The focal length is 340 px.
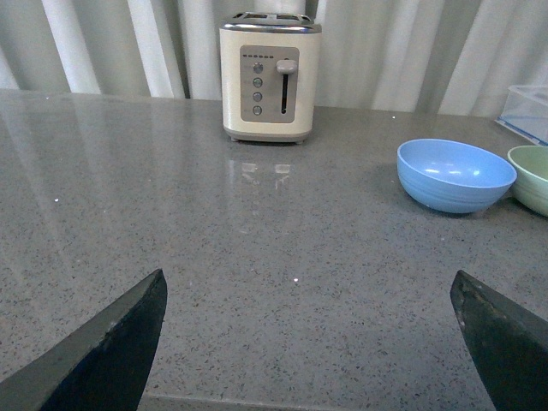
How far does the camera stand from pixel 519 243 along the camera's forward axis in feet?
1.214

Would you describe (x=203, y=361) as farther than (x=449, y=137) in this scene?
No

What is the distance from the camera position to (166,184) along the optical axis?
45.1 centimetres

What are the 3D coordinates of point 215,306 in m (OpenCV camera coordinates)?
(-0.048, 0.078, 0.281)

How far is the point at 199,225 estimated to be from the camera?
0.375m

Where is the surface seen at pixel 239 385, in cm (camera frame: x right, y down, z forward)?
(-2.3, 11.5, 22.4)

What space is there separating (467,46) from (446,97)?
0.106 meters

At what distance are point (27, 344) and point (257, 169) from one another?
0.335 m

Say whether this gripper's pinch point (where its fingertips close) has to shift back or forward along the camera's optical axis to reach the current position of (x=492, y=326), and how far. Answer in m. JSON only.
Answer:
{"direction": "back", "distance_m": 0.019}

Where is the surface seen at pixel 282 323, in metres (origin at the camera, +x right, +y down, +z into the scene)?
(0.007, 0.088, 0.268)

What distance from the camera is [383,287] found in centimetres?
30.7

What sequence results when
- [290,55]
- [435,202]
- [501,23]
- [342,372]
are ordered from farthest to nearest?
[501,23], [290,55], [435,202], [342,372]

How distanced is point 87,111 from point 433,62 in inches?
28.98

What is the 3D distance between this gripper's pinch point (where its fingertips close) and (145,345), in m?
0.046

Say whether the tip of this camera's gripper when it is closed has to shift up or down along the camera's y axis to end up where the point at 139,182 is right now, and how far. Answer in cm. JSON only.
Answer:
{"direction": "up", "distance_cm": 5.8}

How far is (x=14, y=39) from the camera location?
2.475 ft

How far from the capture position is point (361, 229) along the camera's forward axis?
15.03 inches

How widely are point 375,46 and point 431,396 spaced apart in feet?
2.248

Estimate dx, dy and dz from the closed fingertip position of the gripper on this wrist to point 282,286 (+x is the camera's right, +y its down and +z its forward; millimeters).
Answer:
(-1, 46, 201)

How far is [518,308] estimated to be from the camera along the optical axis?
0.268 ft

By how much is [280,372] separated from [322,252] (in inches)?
5.51

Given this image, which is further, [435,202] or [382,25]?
[382,25]

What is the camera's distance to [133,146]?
0.554 metres

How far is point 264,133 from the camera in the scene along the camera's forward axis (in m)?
0.554

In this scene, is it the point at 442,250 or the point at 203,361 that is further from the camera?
the point at 442,250

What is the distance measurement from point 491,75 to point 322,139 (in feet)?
1.431

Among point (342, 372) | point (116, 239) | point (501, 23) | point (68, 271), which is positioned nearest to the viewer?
point (342, 372)
